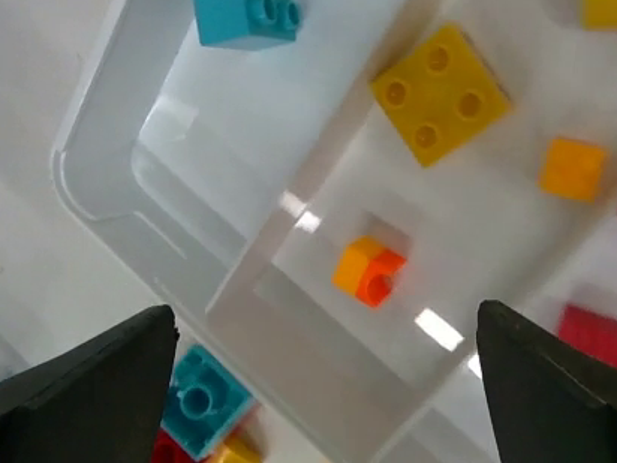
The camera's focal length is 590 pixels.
Looking at this photo, what's the depth of point <220, 188>?
Answer:
About 24.4 cm from the camera.
Please estimate how far point <120, 134> lies from point <297, 128>.
Answer:
About 7.6 cm.
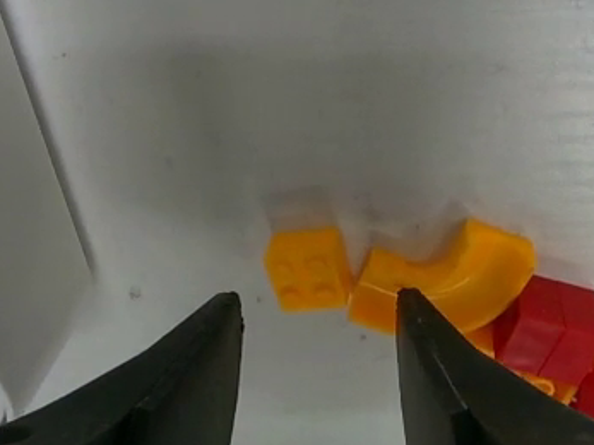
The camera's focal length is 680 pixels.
Looking at this photo, what's the depth of point <457, 76>?
Answer:
About 12.7 cm from the camera.
Please estimate how far point <502, 165> lies from point <84, 399>.
Answer:
About 9.1 cm.
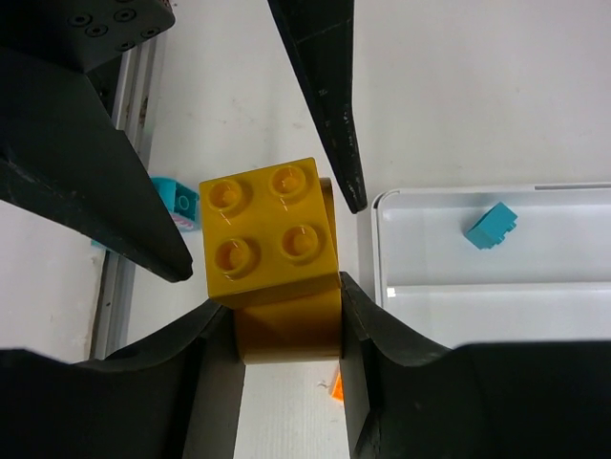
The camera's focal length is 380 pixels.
Looking at this photo, what's the depth of point <221, 271>?
Answer:
About 9.1 cm from the camera.
Please estimate how far point <537, 321> lies from point <336, 341>.
Answer:
About 28.5 cm.
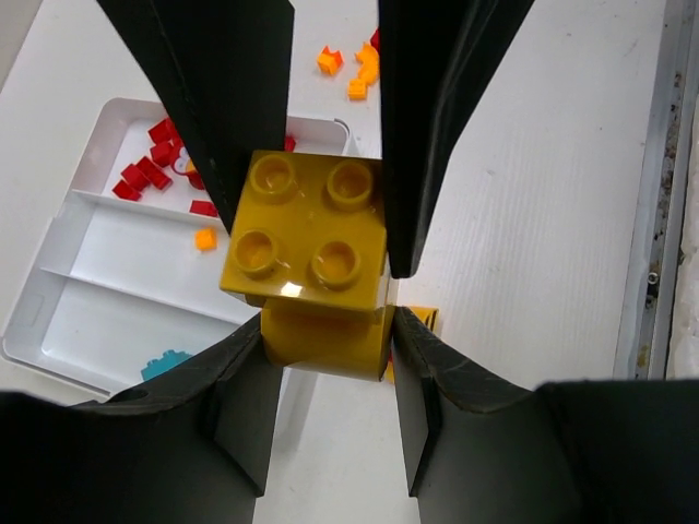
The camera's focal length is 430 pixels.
Looking at this photo, what's the depth of point <346, 373>?
Answer:
About 11.6 cm from the camera.
Please estimate how far point <229, 124> lies from point <274, 195>.
Answer:
About 1.8 cm.
